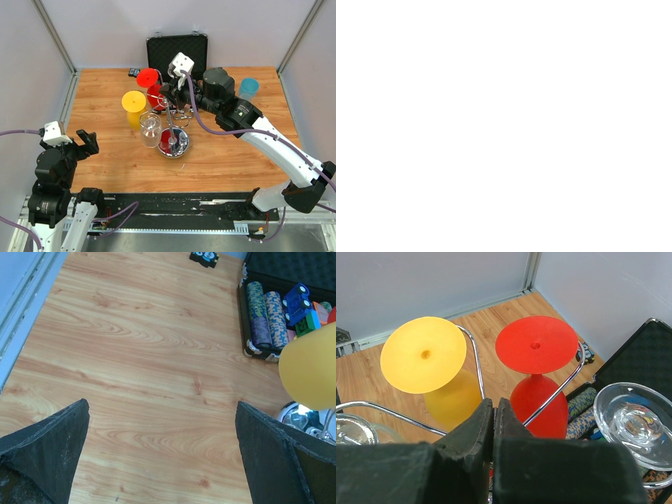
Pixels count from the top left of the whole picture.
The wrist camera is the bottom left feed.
3D distance between point (x=207, y=445) and the open black chip case at (x=316, y=267) ... 516 millimeters
farther of the open black chip case at (x=316, y=267) and point (x=207, y=500) ... The open black chip case at (x=316, y=267)
point (x=75, y=303) camera distance ... 509 millimeters
point (x=303, y=271) distance to camera ... 627 millimeters
